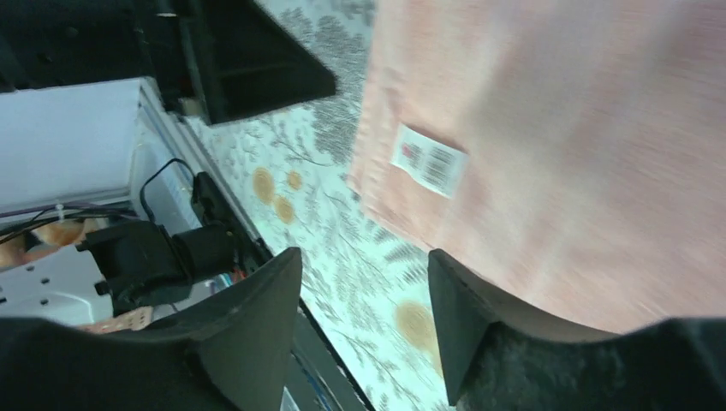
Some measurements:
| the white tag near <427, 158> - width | 3 centimetres |
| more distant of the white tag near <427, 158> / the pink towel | the white tag |
